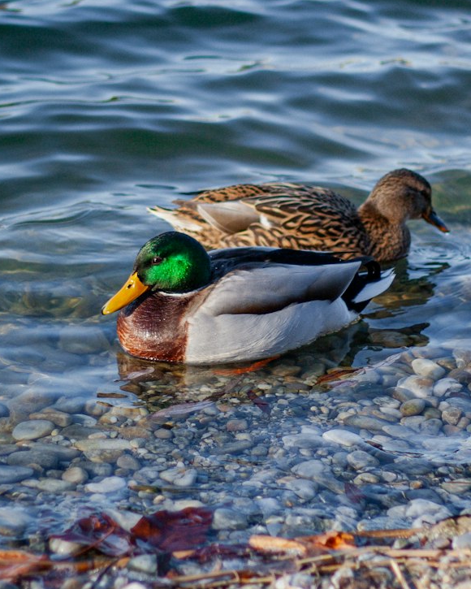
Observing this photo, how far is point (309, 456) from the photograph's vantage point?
482cm

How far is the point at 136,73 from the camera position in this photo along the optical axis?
976 cm

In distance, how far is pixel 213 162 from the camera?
28.4 ft

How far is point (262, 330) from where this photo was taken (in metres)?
6.12

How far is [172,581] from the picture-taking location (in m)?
3.66

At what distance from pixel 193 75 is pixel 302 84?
3.14ft

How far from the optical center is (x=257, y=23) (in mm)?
10735

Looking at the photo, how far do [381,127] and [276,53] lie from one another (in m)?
1.48

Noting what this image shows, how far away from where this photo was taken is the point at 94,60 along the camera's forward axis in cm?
991

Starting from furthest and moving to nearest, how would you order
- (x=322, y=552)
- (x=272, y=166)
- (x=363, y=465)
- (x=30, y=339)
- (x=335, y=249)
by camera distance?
(x=272, y=166), (x=335, y=249), (x=30, y=339), (x=363, y=465), (x=322, y=552)

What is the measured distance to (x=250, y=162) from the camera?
8727 mm

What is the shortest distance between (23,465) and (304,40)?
681 cm

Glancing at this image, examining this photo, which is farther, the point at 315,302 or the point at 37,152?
the point at 37,152

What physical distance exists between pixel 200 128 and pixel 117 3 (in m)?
2.44

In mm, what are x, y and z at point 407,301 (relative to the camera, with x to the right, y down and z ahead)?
(1101, 47, 7155)

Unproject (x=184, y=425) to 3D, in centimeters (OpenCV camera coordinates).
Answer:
(-24, 61, 524)

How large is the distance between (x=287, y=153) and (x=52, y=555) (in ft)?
17.9

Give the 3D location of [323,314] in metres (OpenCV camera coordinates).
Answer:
(0.51, 0.12, 6.45)

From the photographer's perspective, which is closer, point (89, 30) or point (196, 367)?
point (196, 367)

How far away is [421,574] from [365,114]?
20.7 feet

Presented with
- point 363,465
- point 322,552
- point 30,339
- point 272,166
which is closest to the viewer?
point 322,552

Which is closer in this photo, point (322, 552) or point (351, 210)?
point (322, 552)

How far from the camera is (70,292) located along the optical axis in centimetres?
677
